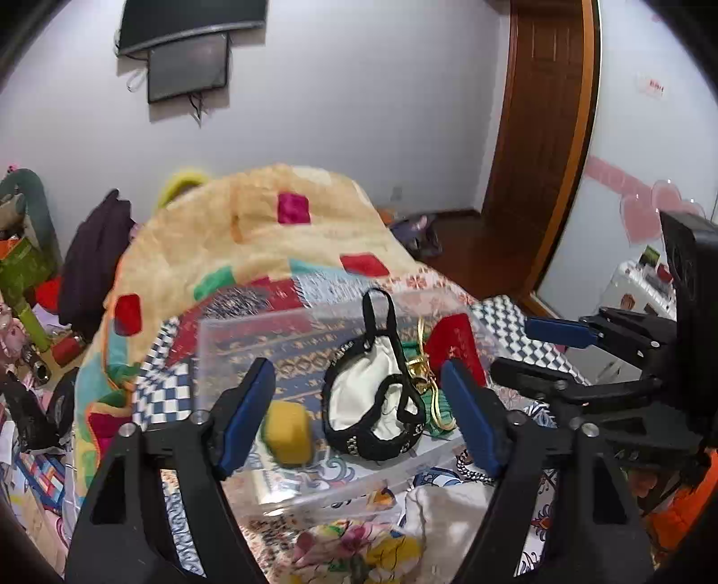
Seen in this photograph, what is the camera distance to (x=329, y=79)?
112.7 centimetres

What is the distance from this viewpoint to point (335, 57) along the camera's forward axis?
1.054 metres

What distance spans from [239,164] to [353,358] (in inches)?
53.00

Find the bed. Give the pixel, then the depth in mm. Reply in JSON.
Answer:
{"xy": [278, 242], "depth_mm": 559}

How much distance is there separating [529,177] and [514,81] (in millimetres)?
777

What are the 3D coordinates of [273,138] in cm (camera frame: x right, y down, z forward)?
(-44.6, -78.0, 121.8)

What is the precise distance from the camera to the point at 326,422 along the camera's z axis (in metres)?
0.208

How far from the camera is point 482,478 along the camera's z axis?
0.186 meters

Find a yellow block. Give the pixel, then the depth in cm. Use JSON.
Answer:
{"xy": [289, 431], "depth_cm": 15.5}

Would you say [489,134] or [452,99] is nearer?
[452,99]

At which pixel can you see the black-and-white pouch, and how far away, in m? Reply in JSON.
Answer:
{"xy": [375, 395], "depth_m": 0.219}

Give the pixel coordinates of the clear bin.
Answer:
(234, 354)

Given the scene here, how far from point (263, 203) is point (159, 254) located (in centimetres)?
28.3

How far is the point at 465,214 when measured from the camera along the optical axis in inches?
86.23

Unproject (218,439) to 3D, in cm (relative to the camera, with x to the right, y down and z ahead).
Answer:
(-4.2, 4.4, 6.6)

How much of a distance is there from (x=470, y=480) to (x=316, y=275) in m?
0.376

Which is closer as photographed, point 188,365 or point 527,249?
point 188,365

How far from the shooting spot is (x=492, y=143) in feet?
5.890

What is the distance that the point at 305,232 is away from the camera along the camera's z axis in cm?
61.2

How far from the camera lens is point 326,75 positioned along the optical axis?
43.62 inches

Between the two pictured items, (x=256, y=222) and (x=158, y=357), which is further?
(x=256, y=222)
